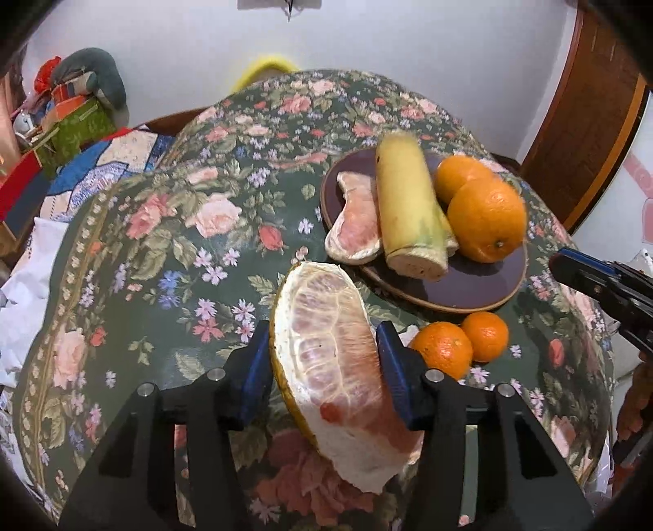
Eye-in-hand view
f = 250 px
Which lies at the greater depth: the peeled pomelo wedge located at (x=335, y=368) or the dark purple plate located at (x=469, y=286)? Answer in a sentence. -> Between the peeled pomelo wedge located at (x=335, y=368) and the dark purple plate located at (x=469, y=286), the one lying at greater depth is the dark purple plate.
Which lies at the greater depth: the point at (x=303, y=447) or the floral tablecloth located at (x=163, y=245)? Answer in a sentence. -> Between the point at (x=303, y=447) and the floral tablecloth located at (x=163, y=245), the one lying at greater depth is the floral tablecloth located at (x=163, y=245).
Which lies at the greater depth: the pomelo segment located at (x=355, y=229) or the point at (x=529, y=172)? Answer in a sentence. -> Between the pomelo segment located at (x=355, y=229) and the point at (x=529, y=172), the one lying at greater depth is the point at (x=529, y=172).
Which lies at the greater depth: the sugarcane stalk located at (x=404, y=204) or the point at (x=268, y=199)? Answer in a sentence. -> Between the sugarcane stalk located at (x=404, y=204) and the point at (x=268, y=199), the one lying at greater depth is the point at (x=268, y=199).
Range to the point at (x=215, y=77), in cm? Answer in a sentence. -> The point at (x=215, y=77) appears at a camera distance of 96 centimeters.
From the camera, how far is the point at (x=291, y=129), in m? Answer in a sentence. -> Looking through the camera, the point at (x=291, y=129) is about 0.38 meters away.
